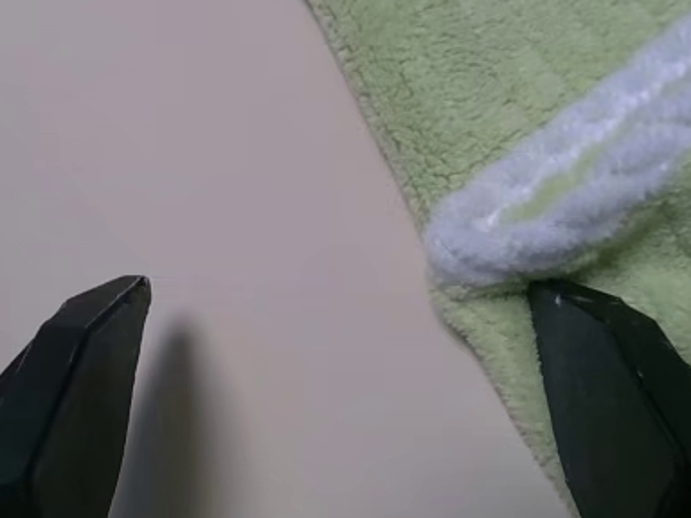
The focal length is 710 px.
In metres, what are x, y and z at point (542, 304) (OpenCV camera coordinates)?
(0.033, 0.008, 0.125)

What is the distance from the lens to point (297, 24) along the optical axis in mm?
176

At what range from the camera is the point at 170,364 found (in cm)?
14.5

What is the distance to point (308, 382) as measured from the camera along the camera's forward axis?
14.5 centimetres

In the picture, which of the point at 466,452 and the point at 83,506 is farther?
the point at 466,452

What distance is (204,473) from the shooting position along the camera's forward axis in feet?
0.455

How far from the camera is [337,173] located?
16.1 cm

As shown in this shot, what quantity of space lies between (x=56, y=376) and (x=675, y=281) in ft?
0.348

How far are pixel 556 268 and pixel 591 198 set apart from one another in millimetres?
14

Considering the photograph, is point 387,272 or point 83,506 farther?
point 387,272

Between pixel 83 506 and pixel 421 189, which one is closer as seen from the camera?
pixel 83 506

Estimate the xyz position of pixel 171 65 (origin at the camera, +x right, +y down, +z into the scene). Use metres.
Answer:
(-0.043, -0.048, 0.171)

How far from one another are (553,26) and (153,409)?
0.119 metres

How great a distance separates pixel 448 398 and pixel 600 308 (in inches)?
1.68

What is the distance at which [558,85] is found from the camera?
14.7 centimetres

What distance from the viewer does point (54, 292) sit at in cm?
14.9

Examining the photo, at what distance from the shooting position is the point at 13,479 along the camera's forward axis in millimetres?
73

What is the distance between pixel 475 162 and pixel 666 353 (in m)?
0.056

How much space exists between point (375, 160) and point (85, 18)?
3.32 inches

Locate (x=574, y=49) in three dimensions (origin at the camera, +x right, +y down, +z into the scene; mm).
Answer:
(49, -45, 157)

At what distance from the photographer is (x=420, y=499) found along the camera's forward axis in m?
0.137
